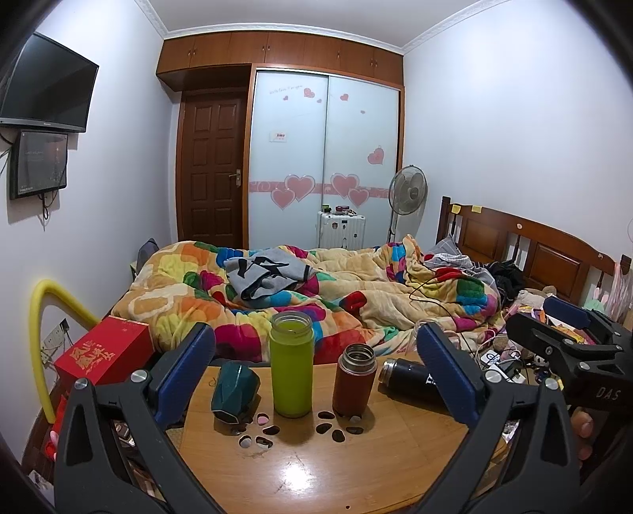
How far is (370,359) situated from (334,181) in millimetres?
2152

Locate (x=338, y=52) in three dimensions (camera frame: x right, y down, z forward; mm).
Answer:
(223, -2045, 1808)

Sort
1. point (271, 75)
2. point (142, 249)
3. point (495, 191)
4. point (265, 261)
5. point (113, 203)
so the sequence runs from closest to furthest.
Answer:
point (265, 261) < point (495, 191) < point (113, 203) < point (142, 249) < point (271, 75)

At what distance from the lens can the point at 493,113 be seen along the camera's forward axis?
1.08 meters

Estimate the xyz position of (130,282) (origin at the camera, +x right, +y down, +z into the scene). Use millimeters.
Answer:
(-1556, 224, 1585)

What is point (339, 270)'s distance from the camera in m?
1.21

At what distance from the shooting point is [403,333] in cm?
74.4

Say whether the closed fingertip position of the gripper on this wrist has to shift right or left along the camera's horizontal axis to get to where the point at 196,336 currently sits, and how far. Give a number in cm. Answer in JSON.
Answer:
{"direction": "left", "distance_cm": 5.5}

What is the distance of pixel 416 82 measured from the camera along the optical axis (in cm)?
182.9

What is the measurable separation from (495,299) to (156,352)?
121.6 centimetres

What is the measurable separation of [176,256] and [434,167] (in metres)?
2.02

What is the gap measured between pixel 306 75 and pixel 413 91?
1.08 m

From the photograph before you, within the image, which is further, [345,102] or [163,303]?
[345,102]

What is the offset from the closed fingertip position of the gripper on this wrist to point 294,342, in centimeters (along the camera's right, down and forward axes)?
(-2.8, 7.6, 16.4)

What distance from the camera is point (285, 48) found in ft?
5.58

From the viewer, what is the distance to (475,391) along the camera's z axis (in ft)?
0.21

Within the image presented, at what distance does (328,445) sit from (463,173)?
184.8cm

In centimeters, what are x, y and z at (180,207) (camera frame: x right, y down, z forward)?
(-164.5, -58.0, 257.6)

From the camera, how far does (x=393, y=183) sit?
1820mm

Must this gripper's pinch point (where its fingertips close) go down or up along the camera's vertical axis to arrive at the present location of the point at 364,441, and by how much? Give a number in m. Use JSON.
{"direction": "down", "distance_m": 0.252}

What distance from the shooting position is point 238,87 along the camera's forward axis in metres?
2.27

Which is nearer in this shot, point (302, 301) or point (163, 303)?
point (163, 303)

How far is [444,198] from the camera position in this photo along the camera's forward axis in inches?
65.81

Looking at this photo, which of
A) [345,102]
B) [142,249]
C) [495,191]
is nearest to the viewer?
[495,191]

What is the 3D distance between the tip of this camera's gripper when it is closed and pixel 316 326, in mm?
573

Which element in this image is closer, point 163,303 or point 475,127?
point 163,303

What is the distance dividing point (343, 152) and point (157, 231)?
6.927 ft
